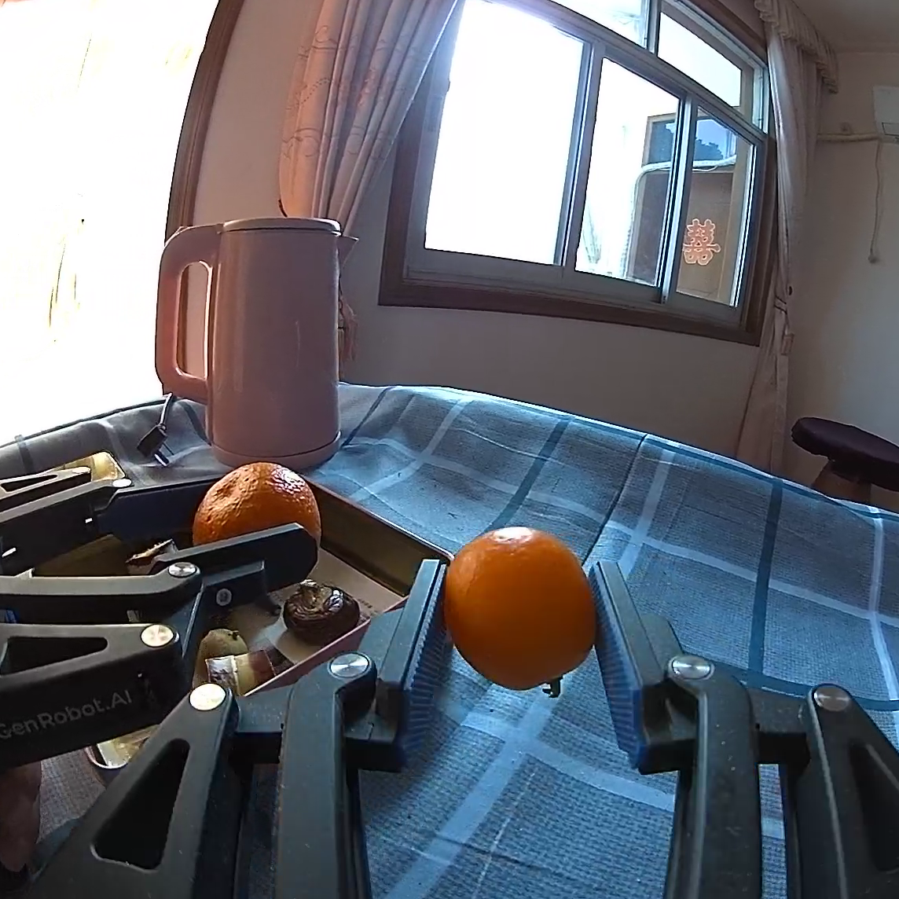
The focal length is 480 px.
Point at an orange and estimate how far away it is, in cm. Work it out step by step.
Position in the image: (519, 614)
Edge pixels: (450, 631), (587, 582)
Size in pixels = √((587 − 450)² + (631 − 582)²) = 145 px
Actual size ≈ 3.3 cm
Depth = focal length × actual size / size in pixels = 480 × 3.3 / 145 = 10.9 cm
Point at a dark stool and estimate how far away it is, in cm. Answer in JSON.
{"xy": [860, 458], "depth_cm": 155.9}
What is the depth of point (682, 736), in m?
0.06
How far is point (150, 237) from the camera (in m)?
0.80
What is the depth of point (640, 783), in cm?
16.6
